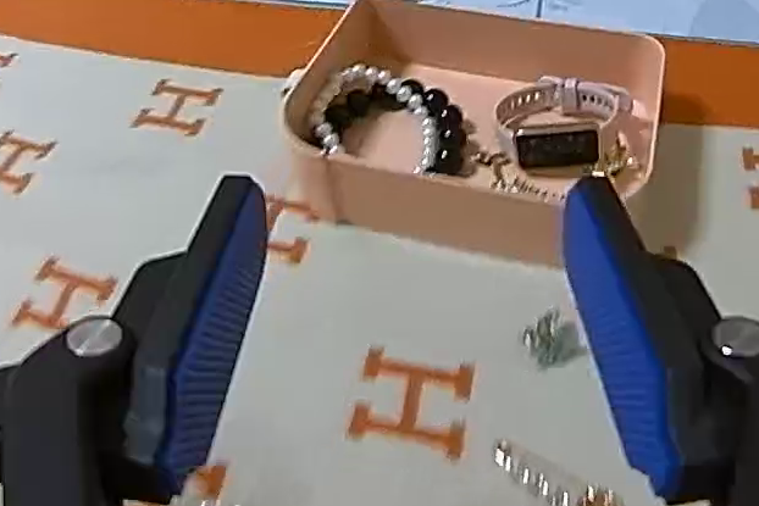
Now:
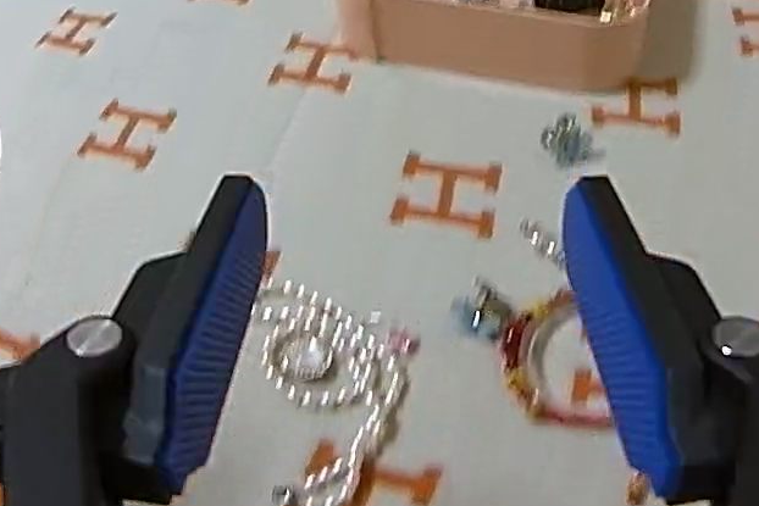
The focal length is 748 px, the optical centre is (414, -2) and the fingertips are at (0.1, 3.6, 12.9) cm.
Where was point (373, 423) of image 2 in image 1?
out of view
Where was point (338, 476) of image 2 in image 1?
out of view
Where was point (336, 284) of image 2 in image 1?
out of view
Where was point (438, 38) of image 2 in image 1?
[406, 205]
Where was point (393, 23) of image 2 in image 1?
[354, 189]
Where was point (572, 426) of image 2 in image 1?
out of view
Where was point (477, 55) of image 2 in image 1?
[451, 225]
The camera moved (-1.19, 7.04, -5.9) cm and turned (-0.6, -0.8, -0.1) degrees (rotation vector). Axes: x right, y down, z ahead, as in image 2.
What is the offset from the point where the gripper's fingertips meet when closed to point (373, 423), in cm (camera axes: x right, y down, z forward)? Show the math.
In image 1: out of view, so can't triangulate
Depth by eye ≈ 23.4 cm
Right of the camera ≈ -1.5 cm
Down from the camera ≈ 15.1 cm
From the fingertips = (right, down, depth) − fingertips = (-1.5, 15.1, 23.4) − (0.1, 3.6, 12.9) = (-1.6, 11.5, 10.5) cm
Would closing now pinch that exact spot? no
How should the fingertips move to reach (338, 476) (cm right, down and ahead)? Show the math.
In image 1: out of view, so can't triangulate
Depth by eye ≈ 21.8 cm
Right of the camera ≈ -2.6 cm
Down from the camera ≈ 16.4 cm
From the fingertips = (right, down, depth) − fingertips = (-2.6, 16.4, 21.8) − (0.1, 3.6, 12.9) = (-2.7, 12.8, 8.9) cm
Would closing now pinch that exact spot? no
